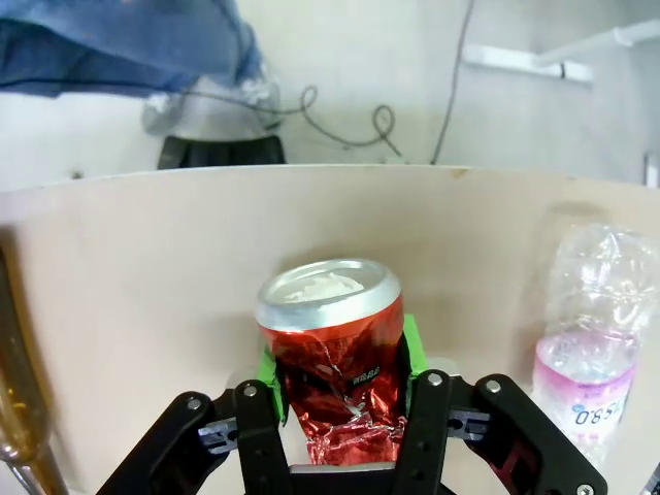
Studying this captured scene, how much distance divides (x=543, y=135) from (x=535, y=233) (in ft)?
3.38

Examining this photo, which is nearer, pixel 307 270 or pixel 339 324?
pixel 339 324

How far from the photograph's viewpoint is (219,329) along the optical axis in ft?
0.51

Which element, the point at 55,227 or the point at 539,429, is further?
the point at 55,227

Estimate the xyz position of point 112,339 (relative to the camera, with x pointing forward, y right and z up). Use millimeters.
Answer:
(154, -103, -40)

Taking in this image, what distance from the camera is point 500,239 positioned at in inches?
5.83

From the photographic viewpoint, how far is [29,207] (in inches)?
5.36

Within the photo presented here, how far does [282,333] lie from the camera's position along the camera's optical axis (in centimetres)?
11.4

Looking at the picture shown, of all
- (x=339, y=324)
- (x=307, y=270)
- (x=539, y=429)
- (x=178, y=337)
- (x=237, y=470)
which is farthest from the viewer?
(x=237, y=470)

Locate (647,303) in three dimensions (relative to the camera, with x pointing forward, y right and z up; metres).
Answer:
(0.113, 0.130, -0.020)

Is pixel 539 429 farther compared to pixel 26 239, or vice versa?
pixel 26 239

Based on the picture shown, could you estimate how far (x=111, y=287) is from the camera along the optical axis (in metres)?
0.15

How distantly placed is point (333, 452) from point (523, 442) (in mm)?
70

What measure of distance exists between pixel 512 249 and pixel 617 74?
1.33 m

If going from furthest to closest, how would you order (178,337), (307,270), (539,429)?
(178,337), (307,270), (539,429)

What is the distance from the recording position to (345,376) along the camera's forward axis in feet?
0.38

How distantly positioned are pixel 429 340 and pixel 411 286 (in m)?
0.03

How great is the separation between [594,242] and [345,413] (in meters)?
0.13

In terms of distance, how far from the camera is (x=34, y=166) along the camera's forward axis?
900 millimetres

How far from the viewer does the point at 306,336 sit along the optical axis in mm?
111

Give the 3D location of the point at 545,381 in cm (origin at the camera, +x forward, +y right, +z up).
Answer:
(14.2, 9.6, -5.7)

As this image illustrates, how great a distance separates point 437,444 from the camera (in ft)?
0.25

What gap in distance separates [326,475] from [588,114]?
129.1 centimetres
